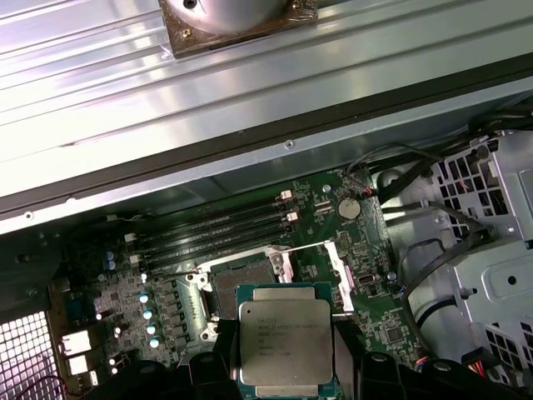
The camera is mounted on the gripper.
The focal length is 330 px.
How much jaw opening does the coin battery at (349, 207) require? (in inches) 0.8 in
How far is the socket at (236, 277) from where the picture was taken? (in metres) 0.305 m
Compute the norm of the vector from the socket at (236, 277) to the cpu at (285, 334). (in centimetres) 16.0 cm
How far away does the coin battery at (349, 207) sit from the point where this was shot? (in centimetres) 30.7 cm
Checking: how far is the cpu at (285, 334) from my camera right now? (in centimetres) 15.0 cm
